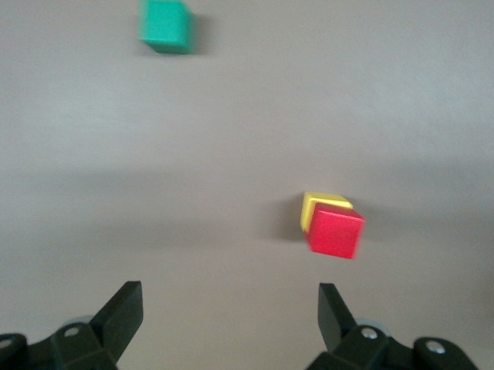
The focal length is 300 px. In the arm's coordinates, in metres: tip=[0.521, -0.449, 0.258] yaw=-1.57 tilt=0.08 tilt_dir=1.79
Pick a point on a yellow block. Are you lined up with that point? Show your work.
Yellow block: pixel (311, 198)
Spot straight below the gripper: (257, 211)
Gap right in the picture ~ 0.071 m
Gap up in the picture ~ 0.025 m
Picture right, in the arm's axes = (cos(yaw), sin(yaw)) = (cos(-1.57), sin(-1.57)) = (0.001, -1.000)
Picture up, in the arm's axes = (-sin(yaw), cos(yaw)) = (1.000, 0.001)
Move = gap right * picture right + gap up * picture up = 0.071 * (0.001, -1.000) + 0.025 * (1.000, 0.001) = (0.025, -0.071) m
Target = tip + move = (0.521, -0.449) + (0.025, -0.071) = (0.546, -0.520) m
Distance to move = sqrt(0.025**2 + (-0.071)**2) = 0.075 m
Lined up (within 0.02 m)? 0.075 >= 0.02, so no
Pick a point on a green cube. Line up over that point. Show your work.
Green cube: pixel (165, 27)
Spot straight below the gripper: (257, 211)
Gap right in the picture ~ -0.101 m
Gap up in the picture ~ 0.234 m
Picture right, in the arm's axes = (cos(yaw), sin(yaw)) = (cos(-1.57), sin(-1.57)) = (0.001, -1.000)
Picture up, in the arm's axes = (-sin(yaw), cos(yaw)) = (1.000, 0.001)
Move = gap right * picture right + gap up * picture up = -0.101 * (0.001, -1.000) + 0.234 * (1.000, 0.001) = (0.234, 0.101) m
Target = tip + move = (0.521, -0.449) + (0.234, 0.101) = (0.755, -0.348) m
Distance to move = sqrt(0.234**2 + 0.101**2) = 0.255 m
Lined up before moving (within 0.02 m)? 0.255 >= 0.02, so no
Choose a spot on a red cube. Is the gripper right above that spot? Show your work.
Red cube: pixel (336, 227)
Spot straight below the gripper: (257, 211)
Gap right in the picture ~ 0.091 m
Gap up in the picture ~ 0.002 m
Picture right, in the arm's axes = (cos(yaw), sin(yaw)) = (cos(-1.57), sin(-1.57)) = (0.001, -1.000)
Picture up, in the arm's axes = (-sin(yaw), cos(yaw)) = (1.000, 0.001)
Move = gap right * picture right + gap up * picture up = 0.091 * (0.001, -1.000) + 0.002 * (1.000, 0.001) = (0.002, -0.091) m
Target = tip + move = (0.521, -0.449) + (0.002, -0.091) = (0.523, -0.540) m
Distance to move = sqrt(0.002**2 + (-0.091)**2) = 0.091 m
Lined up (within 0.02 m)? 0.091 >= 0.02, so no
